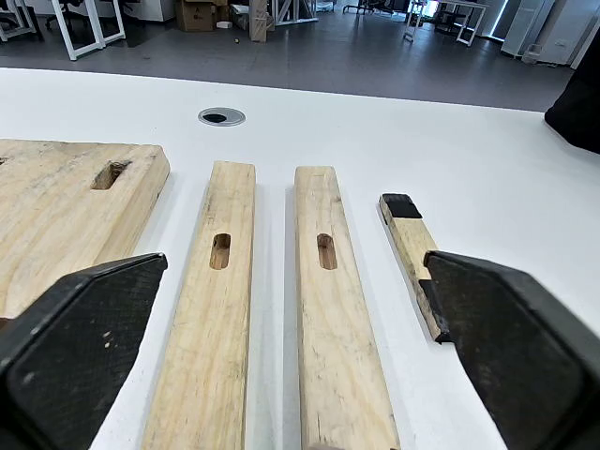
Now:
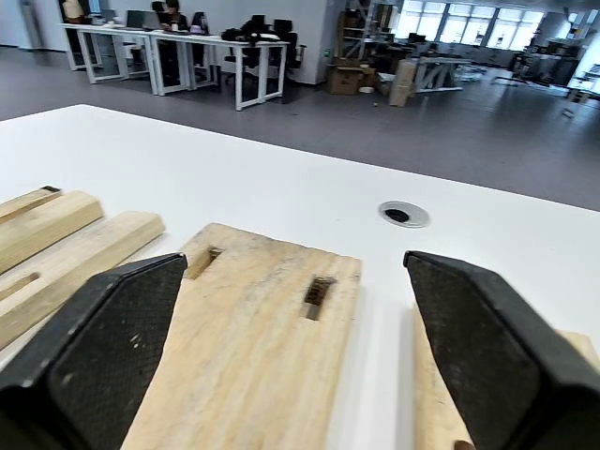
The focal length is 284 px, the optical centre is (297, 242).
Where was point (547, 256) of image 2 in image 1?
[334, 130]
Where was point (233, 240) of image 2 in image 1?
[21, 149]
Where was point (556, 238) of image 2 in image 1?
[344, 118]
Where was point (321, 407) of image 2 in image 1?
[102, 235]
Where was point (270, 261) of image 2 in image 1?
[62, 158]
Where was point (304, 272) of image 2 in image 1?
[99, 160]
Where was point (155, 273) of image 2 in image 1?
on the gripper
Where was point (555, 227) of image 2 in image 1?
[346, 111]
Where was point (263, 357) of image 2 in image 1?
[49, 219]
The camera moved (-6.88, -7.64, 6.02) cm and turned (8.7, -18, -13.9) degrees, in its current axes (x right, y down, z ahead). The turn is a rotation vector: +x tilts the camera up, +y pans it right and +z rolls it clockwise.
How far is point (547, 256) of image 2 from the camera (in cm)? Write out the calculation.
Same point in image 1: (334, 130)
Lens distortion: small
Without the rotation = (334, 130) rotated by (-8.7, 18, 13.9) degrees = (451, 192)
Shift in x = 451 - 547 = -96 px
Pixels from centre = 451 - 297 = 154 px
Depth = (focal length * move right - pixels from centre * move ahead) / shift = (284 * (-6.88) - 154 * 6.02) / (-96) = (-1953.92 - 927.08) / (-96) = -2881 / (-96) = 30.0 cm
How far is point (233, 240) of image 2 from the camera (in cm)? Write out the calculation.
Same point in image 1: (21, 149)
Lens distortion: small
Without the rotation = (21, 149) rotated by (-8.7, 18, 13.9) degrees = (181, 168)
Shift in y = 168 - 240 = -72 px
Pixels from centre = 168 - 242 = -74 px
Depth = (focal length * move down - pixels from centre * move ahead) / shift = (284 * (-7.64) - (-74) * 6.02) / (-72) = (-2169.76 - (-445.48)) / (-72) = -1724.28 / (-72) = 23.9 cm
